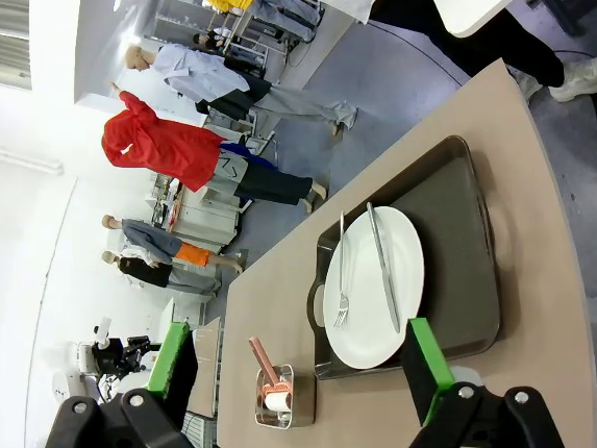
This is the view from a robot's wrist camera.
- Which is further off, point [0, 257] or point [76, 218]?
- Point [76, 218]
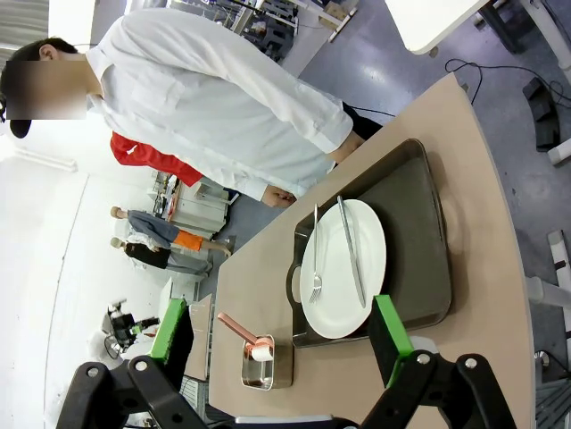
- Which is further off, point [176, 321] or point [521, 322]?
- Point [521, 322]
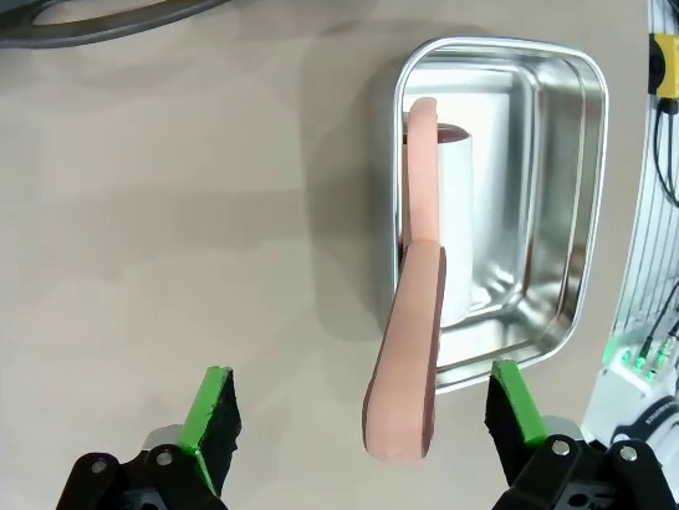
- Which is further off, point [529, 342] or point [250, 138]?
- Point [529, 342]
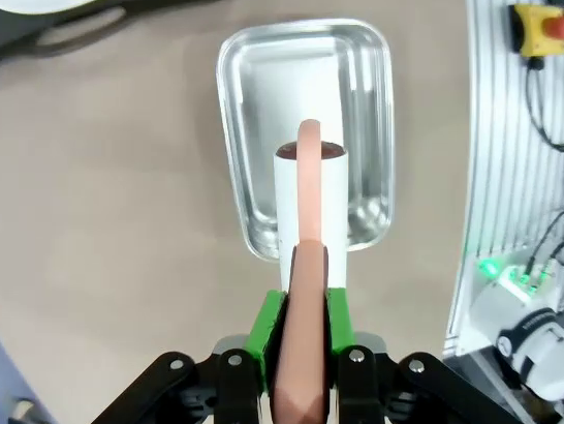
- Which is further off, point [339, 331] or point [82, 268]?
- Point [82, 268]
